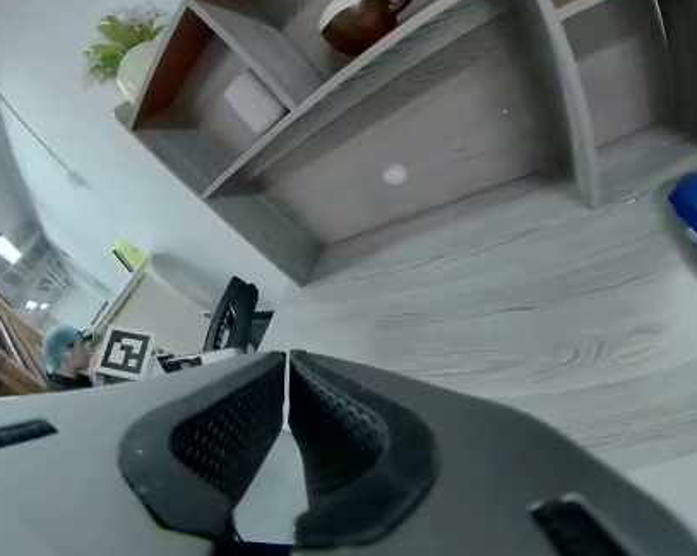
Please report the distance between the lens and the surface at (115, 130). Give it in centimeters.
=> 55.1
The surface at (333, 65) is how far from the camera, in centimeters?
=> 33.4
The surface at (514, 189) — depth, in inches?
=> 17.2
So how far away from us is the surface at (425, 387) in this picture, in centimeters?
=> 9.0
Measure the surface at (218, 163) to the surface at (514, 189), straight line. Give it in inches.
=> 24.4
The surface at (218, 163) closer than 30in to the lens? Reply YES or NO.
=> YES.
